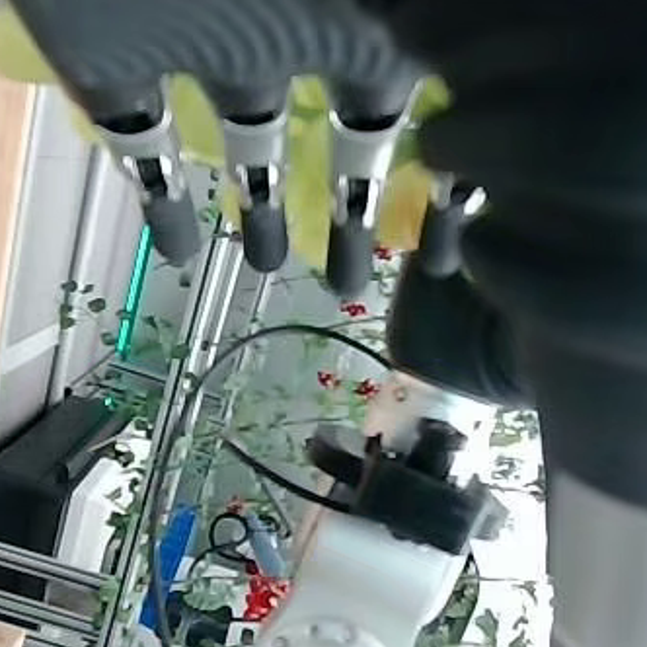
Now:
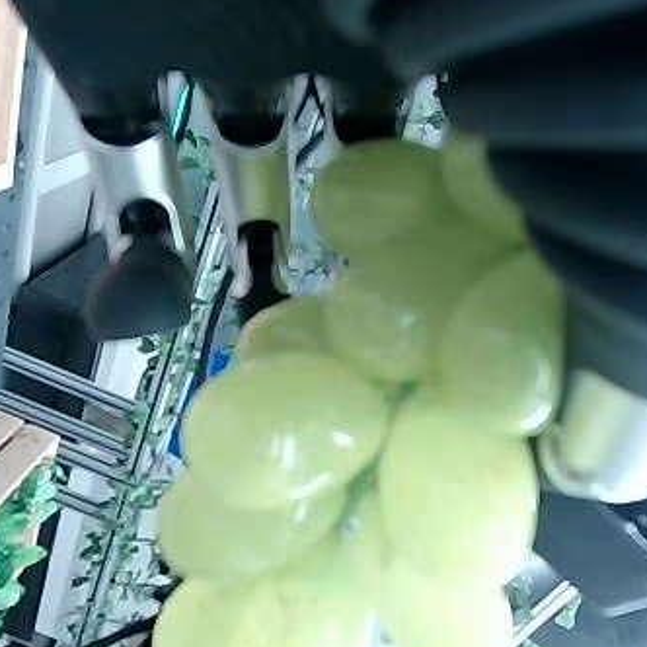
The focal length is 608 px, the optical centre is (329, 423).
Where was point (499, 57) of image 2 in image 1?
on the gripper
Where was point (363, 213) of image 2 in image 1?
moved
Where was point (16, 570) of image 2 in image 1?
out of view
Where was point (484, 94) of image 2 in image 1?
on the gripper
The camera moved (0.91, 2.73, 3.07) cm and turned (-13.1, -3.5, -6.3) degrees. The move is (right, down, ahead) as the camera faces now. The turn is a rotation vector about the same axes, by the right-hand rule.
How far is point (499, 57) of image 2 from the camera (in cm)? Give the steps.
Match in image 1: it moves with the camera, so can't triangulate
Depth by eye ≈ 8.2 cm
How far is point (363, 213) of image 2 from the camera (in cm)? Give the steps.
Match in image 1: it moved, so can't triangulate
Depth by eye ≈ 15.3 cm
